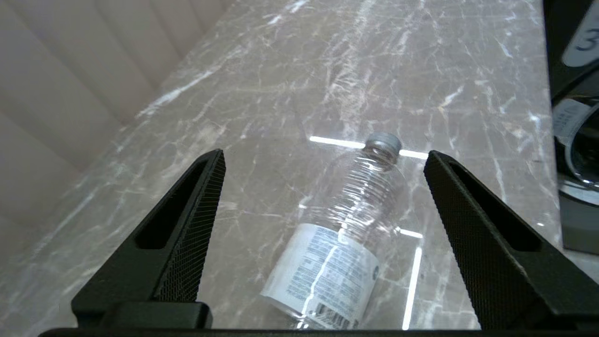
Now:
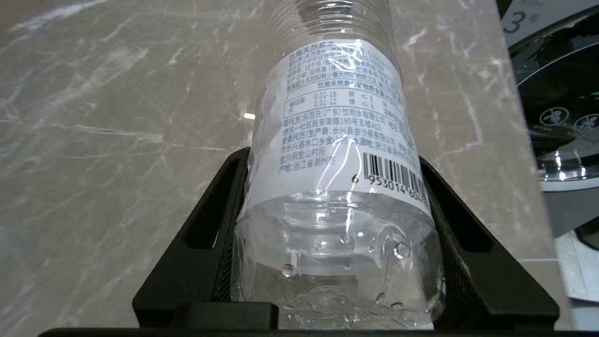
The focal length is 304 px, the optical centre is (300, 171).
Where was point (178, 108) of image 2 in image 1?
[247, 179]
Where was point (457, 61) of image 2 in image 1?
[491, 119]
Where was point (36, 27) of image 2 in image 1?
[152, 113]
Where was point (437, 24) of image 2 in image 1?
[475, 79]
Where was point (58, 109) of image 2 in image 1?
[168, 182]
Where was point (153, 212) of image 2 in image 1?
[231, 266]
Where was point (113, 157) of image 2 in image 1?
hidden
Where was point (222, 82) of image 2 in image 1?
[280, 154]
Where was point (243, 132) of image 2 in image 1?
[295, 200]
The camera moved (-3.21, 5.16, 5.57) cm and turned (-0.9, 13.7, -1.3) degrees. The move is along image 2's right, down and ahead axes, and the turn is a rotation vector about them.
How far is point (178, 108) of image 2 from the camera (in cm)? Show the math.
Same point in image 1: (247, 179)
Lens distortion: small
With the camera's turn undone = (247, 179) rotated by (0.9, -13.7, 1.3) degrees = (167, 172)
Disparity in y = 172 − 108 = 64 px
Pixels from centre = 172 − 171 = 1 px
Depth = (focal length × move down − pixels from centre × move ahead) / disparity = (304 × 5.16 − 1 × 5.57) / 64 = (1568.64 − 5.57) / 64 = 1563.07 / 64 = 24.4 cm
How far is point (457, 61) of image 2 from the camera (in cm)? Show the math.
Same point in image 1: (491, 119)
Lens distortion: small
With the camera's turn undone = (491, 119) rotated by (0.9, -13.7, 1.3) degrees = (403, 123)
Disparity in y = 123 − 61 = 62 px
Pixels from centre = 123 − 171 = -48 px
Depth = (focal length × move down − pixels from centre × move ahead) / disparity = (304 × 5.16 − (-48) × 5.57) / 62 = (1568.64 − (-267.36)) / 62 = 1836 / 62 = 29.6 cm
